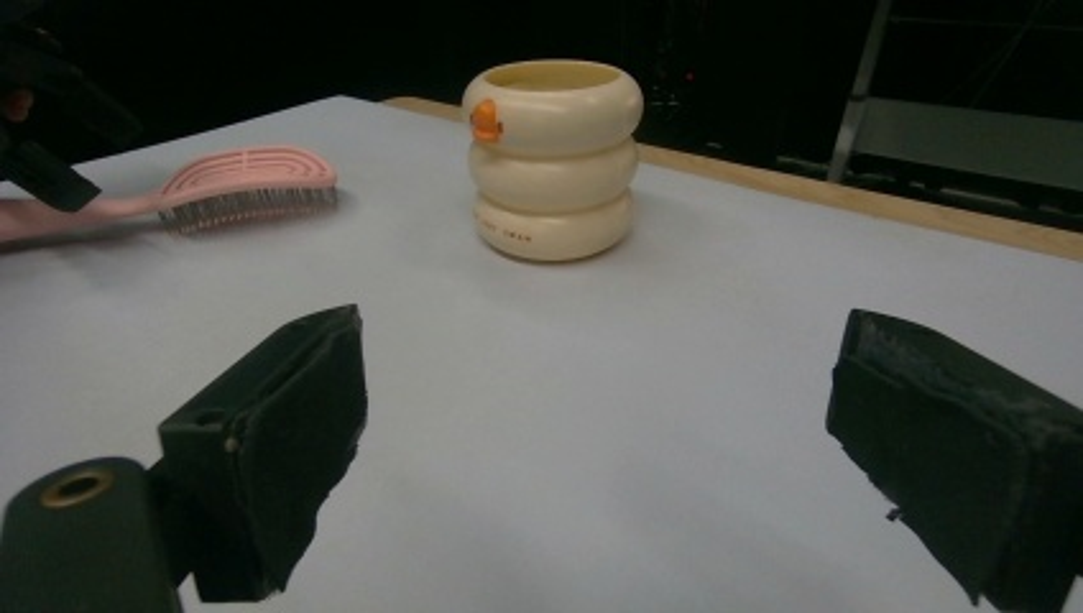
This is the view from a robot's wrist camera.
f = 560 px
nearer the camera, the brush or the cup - The cup
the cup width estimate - 9.4 centimetres
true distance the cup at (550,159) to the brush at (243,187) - 22.0 centimetres
